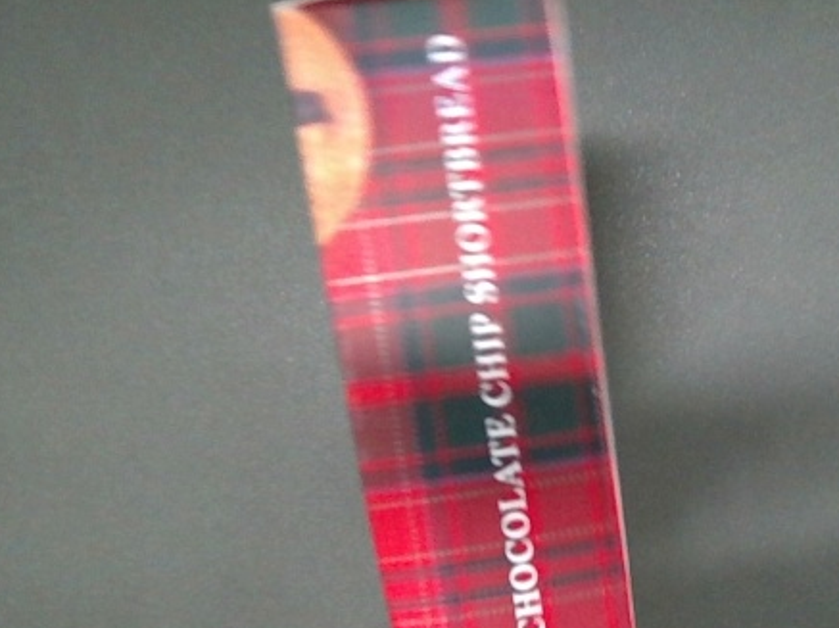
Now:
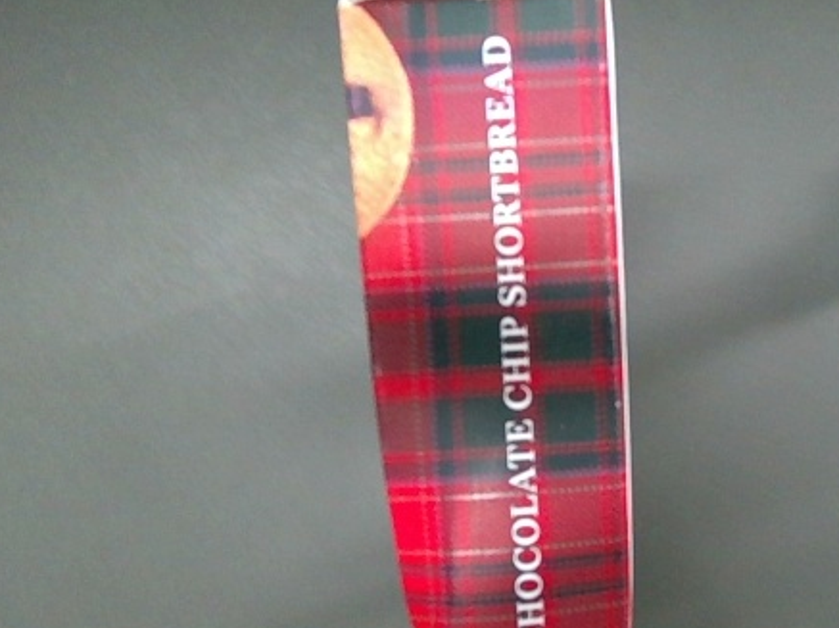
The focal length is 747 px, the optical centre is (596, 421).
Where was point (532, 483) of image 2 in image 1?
moved
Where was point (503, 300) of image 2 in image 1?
moved
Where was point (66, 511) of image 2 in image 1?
[270, 567]
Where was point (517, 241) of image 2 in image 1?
moved
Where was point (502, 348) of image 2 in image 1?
moved
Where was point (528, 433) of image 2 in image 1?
moved
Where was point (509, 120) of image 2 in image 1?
moved
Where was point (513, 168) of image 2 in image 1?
moved
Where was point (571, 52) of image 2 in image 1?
moved
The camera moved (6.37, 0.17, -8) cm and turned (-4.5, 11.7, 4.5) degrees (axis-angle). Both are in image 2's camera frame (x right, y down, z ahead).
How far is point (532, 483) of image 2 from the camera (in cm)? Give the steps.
Same point in image 1: it moved, so can't triangulate
Estimated depth ≈ 10.2 cm
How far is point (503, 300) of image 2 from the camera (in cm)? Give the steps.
Same point in image 1: it moved, so can't triangulate
Estimated depth ≈ 9.7 cm
